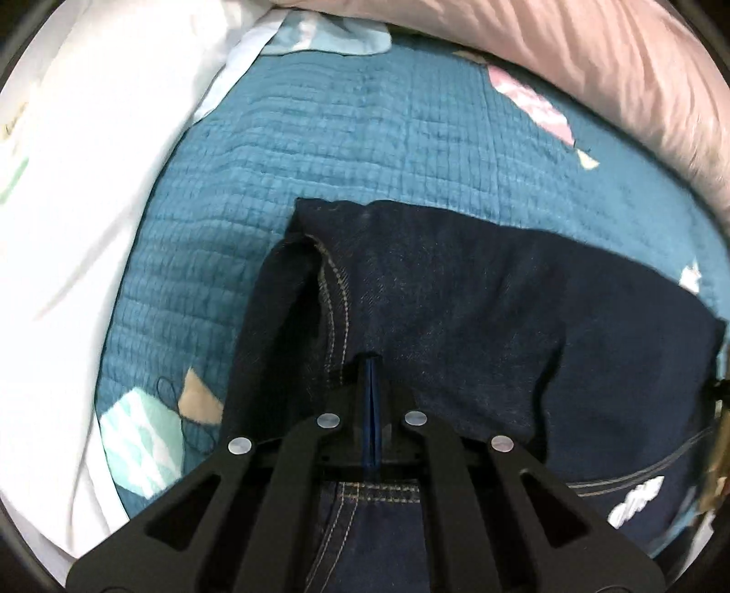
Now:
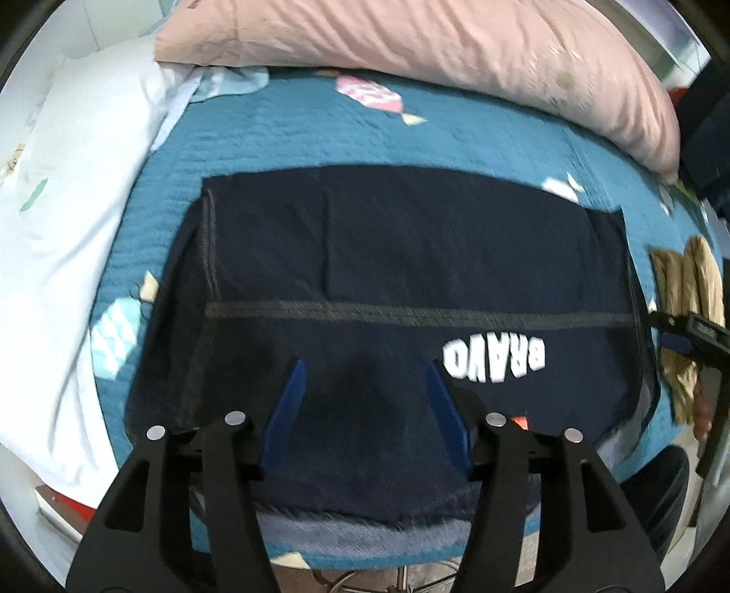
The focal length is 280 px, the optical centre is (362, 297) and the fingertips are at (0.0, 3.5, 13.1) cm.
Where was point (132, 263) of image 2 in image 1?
[157, 332]
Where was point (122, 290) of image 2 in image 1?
[143, 377]
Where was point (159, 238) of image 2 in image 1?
[206, 301]
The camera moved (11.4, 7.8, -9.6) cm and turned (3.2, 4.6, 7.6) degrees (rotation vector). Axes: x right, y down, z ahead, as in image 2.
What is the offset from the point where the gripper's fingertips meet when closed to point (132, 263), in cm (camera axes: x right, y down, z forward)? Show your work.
Same point in image 1: (157, 332)
Lens distortion: too large to triangulate
Estimated depth ≈ 21.5 cm
Right of the camera ≈ -23.8 cm
Down from the camera ≈ -3.5 cm
From the fingertips = (right, down, depth) - fingertips = (-23.8, -3.5, 21.5) - (0.0, 3.5, 13.1) = (-23.8, -7.0, 8.4) cm
Between the fingers? no
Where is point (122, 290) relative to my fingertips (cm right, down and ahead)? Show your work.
Same point in image 1: (143, 377)
Lens distortion: too large to triangulate
Estimated depth ≈ 20.6 cm
Right of the camera ≈ -24.4 cm
Down from the camera ≈ -0.7 cm
From the fingertips = (right, down, depth) - fingertips = (-24.4, -0.7, 20.6) - (0.0, 3.5, 13.1) = (-24.4, -4.2, 7.5) cm
Between the fingers? no
